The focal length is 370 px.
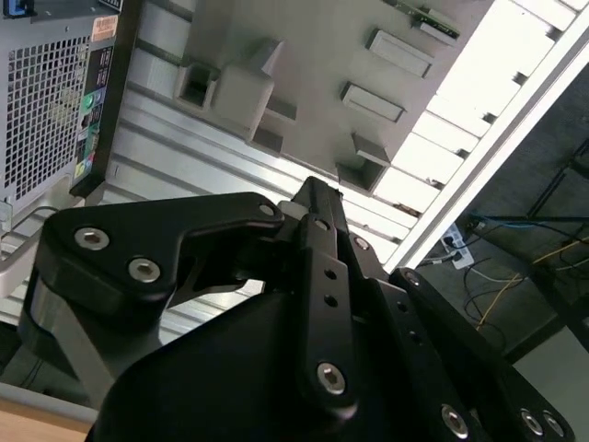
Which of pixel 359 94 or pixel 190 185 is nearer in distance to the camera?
pixel 359 94

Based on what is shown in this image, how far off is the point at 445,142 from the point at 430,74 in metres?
0.073

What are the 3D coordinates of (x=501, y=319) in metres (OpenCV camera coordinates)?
(0.920, 0.450, 1.598)

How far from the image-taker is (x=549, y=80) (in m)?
0.323

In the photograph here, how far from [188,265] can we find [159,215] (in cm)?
1.6

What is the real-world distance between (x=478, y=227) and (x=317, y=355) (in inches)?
55.73

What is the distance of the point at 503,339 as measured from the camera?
1.663 meters

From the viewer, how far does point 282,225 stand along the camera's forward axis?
12.4cm

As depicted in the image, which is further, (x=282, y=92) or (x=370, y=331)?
(x=282, y=92)

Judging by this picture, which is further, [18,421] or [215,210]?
[18,421]

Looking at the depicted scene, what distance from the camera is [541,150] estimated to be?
119.5 centimetres

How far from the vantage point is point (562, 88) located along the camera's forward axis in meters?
0.323

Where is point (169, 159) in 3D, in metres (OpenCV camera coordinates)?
(-0.128, -0.061, 0.378)

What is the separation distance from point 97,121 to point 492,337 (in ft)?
6.023

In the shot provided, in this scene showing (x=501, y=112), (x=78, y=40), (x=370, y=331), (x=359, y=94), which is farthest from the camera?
(x=501, y=112)

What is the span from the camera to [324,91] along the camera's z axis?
32.8cm

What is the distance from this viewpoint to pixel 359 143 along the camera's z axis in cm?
33.3

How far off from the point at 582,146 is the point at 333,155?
4.027ft

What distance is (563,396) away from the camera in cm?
143.7

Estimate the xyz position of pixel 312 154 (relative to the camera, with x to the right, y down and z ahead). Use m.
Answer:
(0.019, -0.063, 0.362)

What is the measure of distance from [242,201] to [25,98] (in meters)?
0.196

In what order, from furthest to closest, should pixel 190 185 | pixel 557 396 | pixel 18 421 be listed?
pixel 557 396 → pixel 18 421 → pixel 190 185

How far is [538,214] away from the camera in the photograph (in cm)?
130.0
